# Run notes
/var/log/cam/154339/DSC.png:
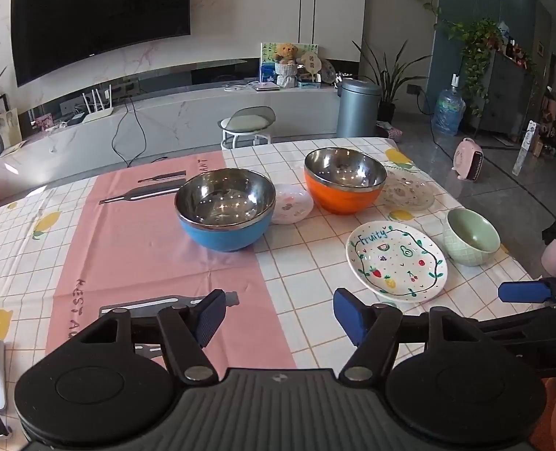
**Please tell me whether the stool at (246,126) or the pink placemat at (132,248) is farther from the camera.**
stool

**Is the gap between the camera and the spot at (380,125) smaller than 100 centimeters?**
No

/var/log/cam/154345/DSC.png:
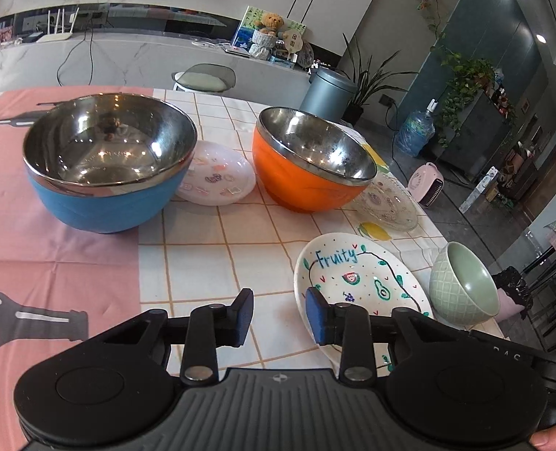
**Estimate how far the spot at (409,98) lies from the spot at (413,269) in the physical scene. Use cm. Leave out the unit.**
223.4

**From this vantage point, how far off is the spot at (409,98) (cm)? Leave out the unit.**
196.5

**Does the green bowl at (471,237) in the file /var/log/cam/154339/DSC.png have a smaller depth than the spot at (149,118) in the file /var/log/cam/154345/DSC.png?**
No

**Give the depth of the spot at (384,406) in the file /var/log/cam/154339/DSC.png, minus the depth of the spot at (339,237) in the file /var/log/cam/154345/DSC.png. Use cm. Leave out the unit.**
-22.1

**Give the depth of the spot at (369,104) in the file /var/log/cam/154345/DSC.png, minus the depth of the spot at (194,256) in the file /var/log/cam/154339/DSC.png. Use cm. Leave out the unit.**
163.5

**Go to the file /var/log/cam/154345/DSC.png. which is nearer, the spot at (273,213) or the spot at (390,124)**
spot at (273,213)

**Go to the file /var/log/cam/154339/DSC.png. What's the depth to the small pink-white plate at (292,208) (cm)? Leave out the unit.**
41.9

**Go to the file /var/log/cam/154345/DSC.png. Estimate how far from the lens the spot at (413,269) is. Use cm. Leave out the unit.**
31.2

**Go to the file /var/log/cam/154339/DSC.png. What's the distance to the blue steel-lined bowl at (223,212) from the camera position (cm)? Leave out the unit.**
35.3

